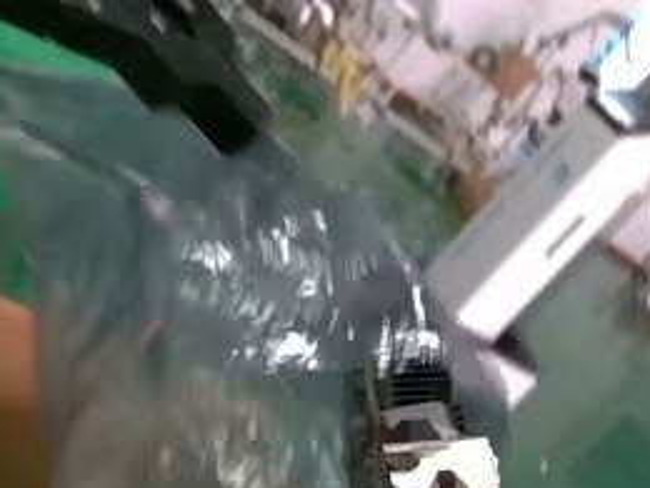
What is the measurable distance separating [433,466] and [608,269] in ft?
22.980

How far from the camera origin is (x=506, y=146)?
6.094 meters

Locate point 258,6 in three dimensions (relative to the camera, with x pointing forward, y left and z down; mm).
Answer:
(5808, 381, -1397)

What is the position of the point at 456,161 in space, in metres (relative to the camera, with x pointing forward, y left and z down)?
(5.934, -0.804, -0.500)

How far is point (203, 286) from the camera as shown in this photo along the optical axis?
23.5 centimetres

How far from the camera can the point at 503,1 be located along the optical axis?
648.2 centimetres

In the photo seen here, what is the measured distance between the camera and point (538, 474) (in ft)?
10.955

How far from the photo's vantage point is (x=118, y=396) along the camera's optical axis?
23.1 centimetres

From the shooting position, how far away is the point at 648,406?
487.3 centimetres

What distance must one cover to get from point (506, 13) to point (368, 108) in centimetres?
130.9

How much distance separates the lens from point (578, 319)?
541.7cm

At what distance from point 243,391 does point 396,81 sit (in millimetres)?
6054

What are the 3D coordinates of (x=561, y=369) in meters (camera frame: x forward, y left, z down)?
(4.464, -1.093, 0.577)

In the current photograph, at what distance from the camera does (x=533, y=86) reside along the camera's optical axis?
605.3 cm

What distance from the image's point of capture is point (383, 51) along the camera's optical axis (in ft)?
19.853
